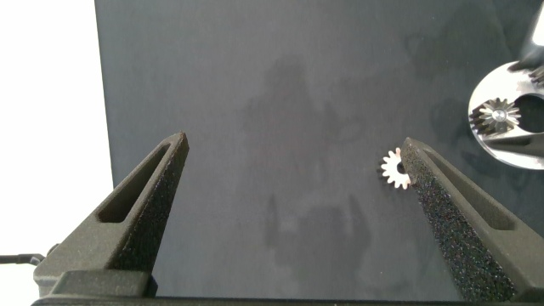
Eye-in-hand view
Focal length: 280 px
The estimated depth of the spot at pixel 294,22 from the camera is 16.5 inches.
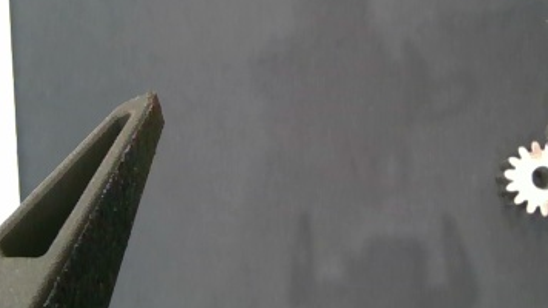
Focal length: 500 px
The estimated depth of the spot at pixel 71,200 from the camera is 3.7 inches.
